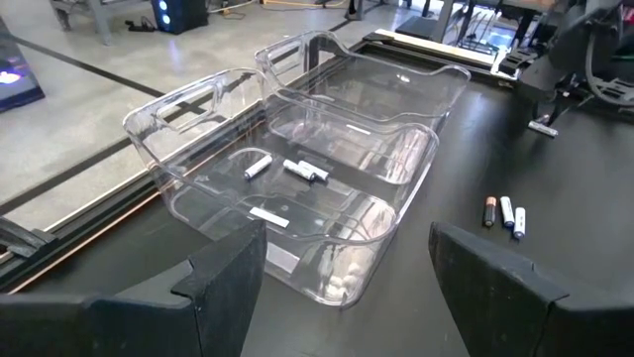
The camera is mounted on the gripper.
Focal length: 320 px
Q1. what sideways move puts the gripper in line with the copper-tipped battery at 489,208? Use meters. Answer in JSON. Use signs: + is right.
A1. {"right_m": 0.187}

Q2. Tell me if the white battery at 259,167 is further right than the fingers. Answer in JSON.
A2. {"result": false}

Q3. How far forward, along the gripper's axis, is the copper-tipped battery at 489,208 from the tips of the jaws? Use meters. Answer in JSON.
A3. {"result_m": 0.243}

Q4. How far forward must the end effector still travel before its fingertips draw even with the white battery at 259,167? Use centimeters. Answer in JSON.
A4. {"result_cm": 28.7}

